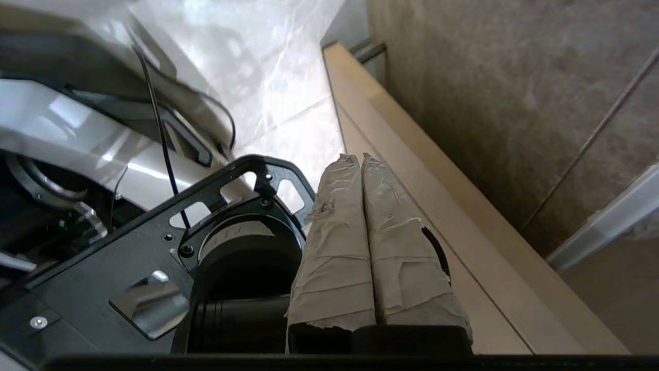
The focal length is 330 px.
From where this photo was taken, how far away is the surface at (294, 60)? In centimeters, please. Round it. 73cm.
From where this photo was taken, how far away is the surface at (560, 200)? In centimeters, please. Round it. 47cm.
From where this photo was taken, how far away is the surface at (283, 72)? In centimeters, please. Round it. 74cm.
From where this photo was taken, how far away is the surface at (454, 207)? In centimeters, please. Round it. 51cm.
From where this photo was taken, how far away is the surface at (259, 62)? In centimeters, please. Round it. 69cm.
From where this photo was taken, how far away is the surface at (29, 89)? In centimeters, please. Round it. 34cm.
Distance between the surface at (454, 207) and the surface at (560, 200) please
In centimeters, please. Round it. 15cm.
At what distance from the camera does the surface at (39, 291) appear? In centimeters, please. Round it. 26cm.
